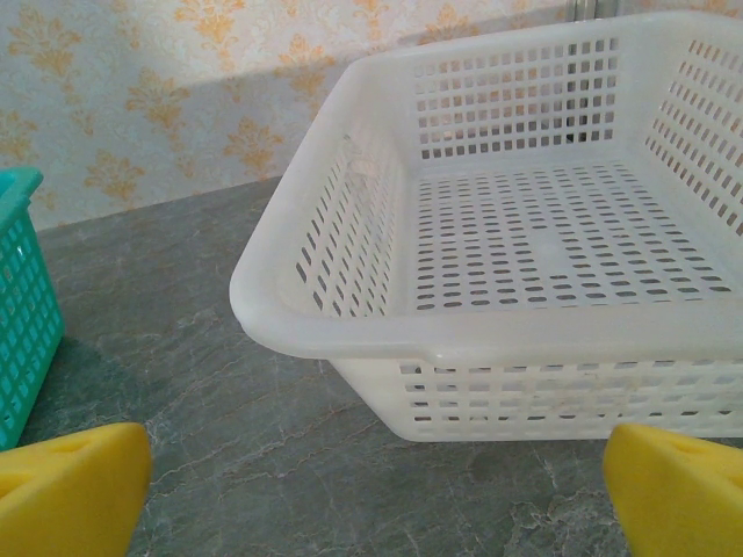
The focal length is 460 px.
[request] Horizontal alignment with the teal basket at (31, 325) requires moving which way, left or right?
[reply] My answer: left.
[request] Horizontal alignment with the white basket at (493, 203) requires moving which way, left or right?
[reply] My answer: right.
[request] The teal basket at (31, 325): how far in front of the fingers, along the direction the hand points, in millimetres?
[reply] About 154 millimetres along the axis.
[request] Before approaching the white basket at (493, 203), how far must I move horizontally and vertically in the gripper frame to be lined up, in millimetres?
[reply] You'd move 91 millimetres right and 32 millimetres down.
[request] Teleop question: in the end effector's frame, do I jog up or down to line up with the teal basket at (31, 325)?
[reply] Move the gripper down.
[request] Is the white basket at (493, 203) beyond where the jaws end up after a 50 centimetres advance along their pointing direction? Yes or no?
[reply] no
